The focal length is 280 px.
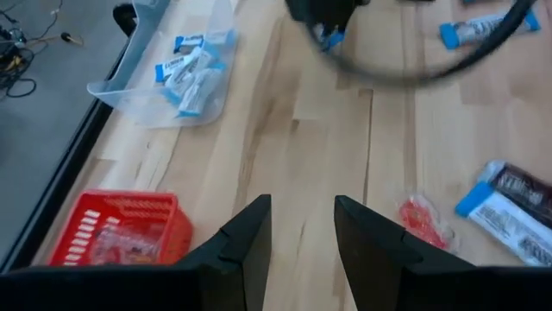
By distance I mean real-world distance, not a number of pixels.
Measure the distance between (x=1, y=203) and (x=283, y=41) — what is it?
2.002 metres

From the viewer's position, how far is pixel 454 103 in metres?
0.285

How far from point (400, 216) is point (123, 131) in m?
0.356

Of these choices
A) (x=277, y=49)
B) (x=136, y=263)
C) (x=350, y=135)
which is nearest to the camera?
(x=136, y=263)

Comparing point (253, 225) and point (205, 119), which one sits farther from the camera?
point (205, 119)

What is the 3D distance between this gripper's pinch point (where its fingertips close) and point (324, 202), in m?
0.165

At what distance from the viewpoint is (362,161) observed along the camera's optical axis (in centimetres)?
28.0

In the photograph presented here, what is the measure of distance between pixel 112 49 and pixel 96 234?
218.3cm

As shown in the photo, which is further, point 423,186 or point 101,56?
point 101,56

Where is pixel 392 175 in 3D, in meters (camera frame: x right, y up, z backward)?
(0.109, -0.017, -0.266)

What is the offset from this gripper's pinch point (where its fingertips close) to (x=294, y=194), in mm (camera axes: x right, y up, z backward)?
(6, -18, -171)

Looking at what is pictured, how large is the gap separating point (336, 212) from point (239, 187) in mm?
207

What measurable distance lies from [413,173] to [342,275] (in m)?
0.115

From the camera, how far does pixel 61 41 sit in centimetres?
222.0

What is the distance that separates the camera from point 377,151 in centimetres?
28.1

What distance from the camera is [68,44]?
2.176 m

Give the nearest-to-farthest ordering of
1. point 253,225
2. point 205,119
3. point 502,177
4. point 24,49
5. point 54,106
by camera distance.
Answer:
1. point 253,225
2. point 502,177
3. point 205,119
4. point 54,106
5. point 24,49

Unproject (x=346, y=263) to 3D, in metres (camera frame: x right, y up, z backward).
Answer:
(0.022, -0.035, -0.092)

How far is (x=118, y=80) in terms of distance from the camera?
39.6 cm

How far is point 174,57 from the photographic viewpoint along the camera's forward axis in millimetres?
413

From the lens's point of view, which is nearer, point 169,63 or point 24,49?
point 169,63

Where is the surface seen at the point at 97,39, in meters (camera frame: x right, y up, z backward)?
(-1.389, 0.907, -2.116)

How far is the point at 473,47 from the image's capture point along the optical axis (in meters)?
0.309

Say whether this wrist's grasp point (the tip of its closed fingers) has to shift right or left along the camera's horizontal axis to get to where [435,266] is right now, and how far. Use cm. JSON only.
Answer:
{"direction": "right", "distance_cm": 2.2}

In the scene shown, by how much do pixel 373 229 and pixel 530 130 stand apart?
0.278 metres

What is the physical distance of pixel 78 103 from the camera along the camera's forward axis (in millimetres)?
1826

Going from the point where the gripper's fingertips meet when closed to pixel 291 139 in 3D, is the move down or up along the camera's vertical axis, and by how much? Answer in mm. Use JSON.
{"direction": "up", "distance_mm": 40}
